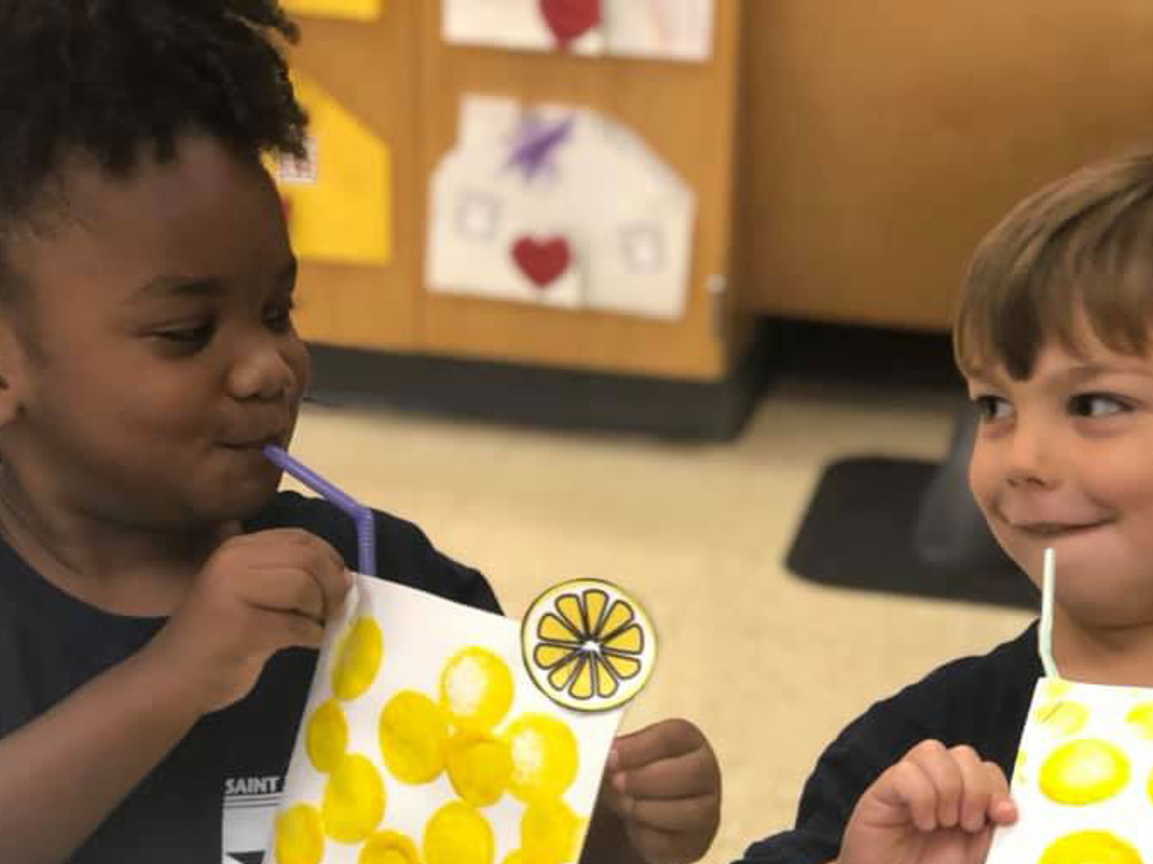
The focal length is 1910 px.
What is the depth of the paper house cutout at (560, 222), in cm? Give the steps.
Endpoints: (427, 207), (695, 207)
Real span ≈ 28.1 cm
Span in pixels = 695 − 427 = 268 px
Distance from the camera = focal length × real span ÷ span in pixels = 1910 × 28.1 ÷ 268 = 200.3 cm
